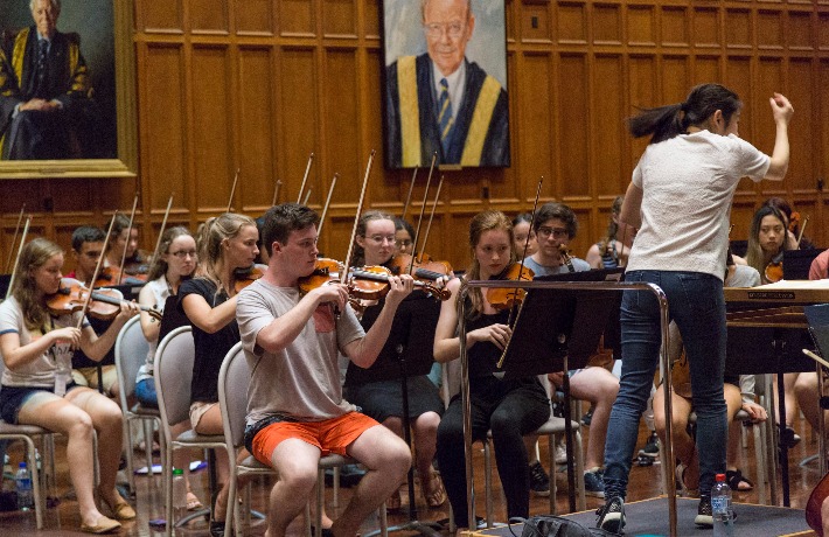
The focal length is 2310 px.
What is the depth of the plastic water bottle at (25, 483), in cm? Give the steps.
Opposite edges: (21, 461), (25, 510)
True size: about 22.6 cm
Size in pixels = sqrt((25 - 21)^2 + (510 - 461)^2) = 49 px
Depth = focal length * true size / size in pixels = 2310 * 22.6 / 49 = 1065.4 cm
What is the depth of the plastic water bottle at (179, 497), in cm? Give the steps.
Opposite edges: (178, 468), (179, 520)
True size: about 23.2 cm
Size in pixels = sqrt((179 - 178)^2 + (520 - 468)^2) = 52 px
Depth = focal length * true size / size in pixels = 2310 * 23.2 / 52 = 1030.6 cm
